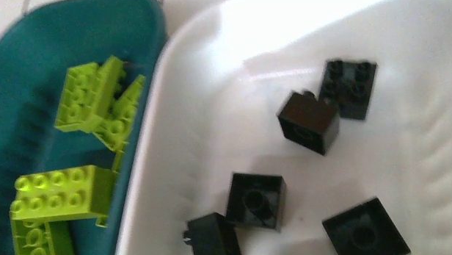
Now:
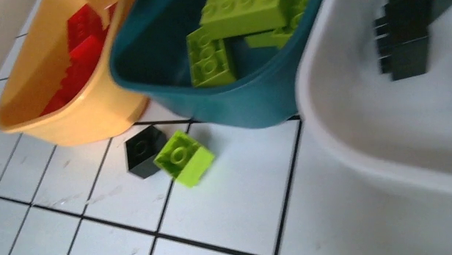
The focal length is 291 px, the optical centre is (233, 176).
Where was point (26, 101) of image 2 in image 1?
out of view
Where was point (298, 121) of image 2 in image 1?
out of view
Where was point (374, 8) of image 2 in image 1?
[188, 199]
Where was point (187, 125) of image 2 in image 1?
out of view
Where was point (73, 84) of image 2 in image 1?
out of view
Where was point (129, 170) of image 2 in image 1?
out of view
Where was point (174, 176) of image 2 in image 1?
out of view
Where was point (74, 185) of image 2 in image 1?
out of view
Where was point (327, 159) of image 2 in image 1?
out of view
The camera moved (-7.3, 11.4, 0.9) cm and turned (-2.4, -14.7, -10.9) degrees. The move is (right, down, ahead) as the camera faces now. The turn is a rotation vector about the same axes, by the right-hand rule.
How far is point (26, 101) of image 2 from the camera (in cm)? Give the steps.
Match in image 1: out of view, so can't triangulate
Depth by eye ≈ 31.8 cm
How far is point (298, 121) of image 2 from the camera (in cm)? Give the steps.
Match in image 1: out of view, so can't triangulate
Depth by eye ≈ 20.4 cm
